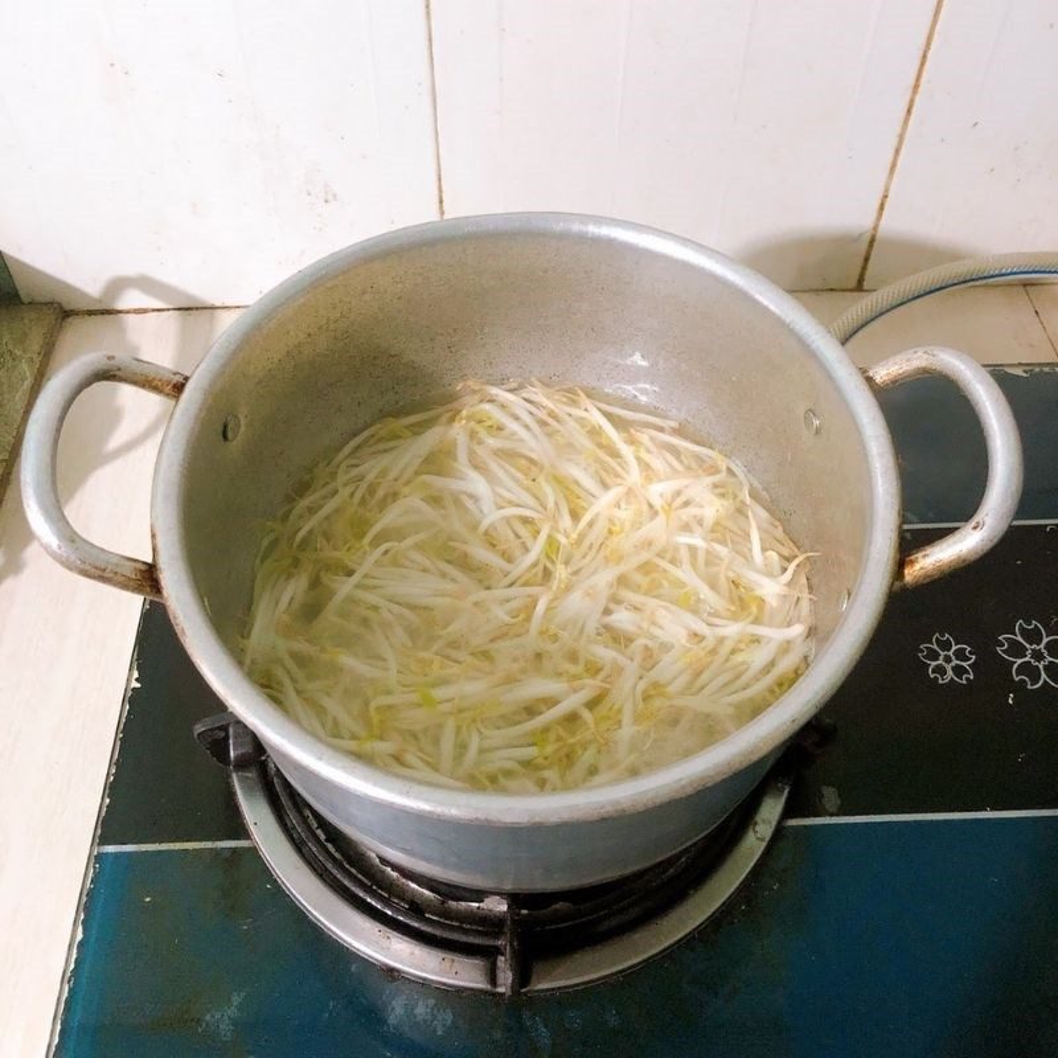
The real-world width of the pot rim at <569, 800> is close to 22.2 centimetres.
